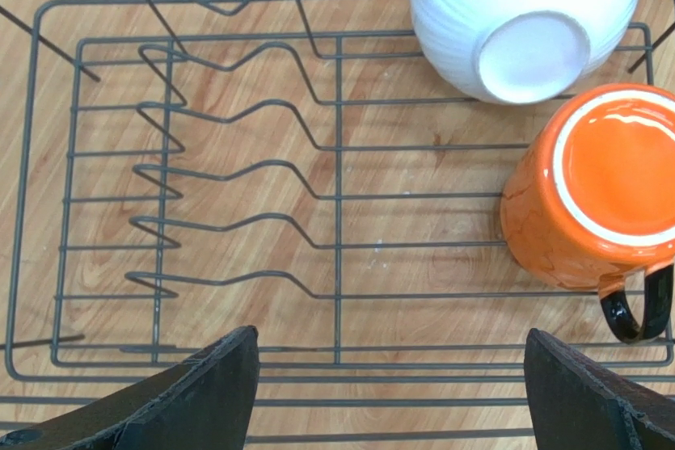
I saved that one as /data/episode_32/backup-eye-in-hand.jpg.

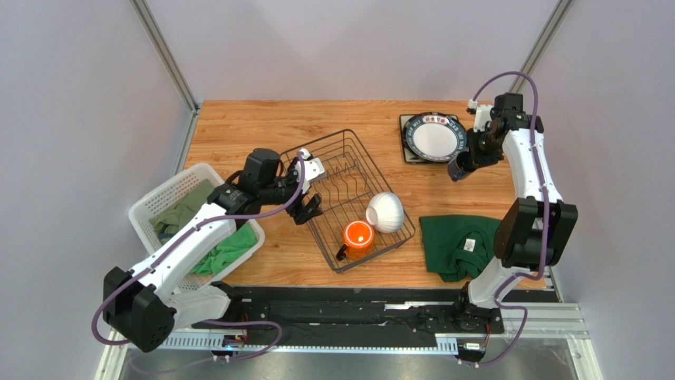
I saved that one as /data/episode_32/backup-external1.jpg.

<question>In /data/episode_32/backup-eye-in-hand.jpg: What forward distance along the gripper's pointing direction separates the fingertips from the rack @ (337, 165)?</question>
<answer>19.4 cm</answer>
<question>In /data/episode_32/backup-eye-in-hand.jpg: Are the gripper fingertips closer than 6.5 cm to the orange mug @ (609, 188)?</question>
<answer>no</answer>
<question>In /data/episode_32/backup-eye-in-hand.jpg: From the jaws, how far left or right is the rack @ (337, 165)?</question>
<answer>left 3.8 cm</answer>
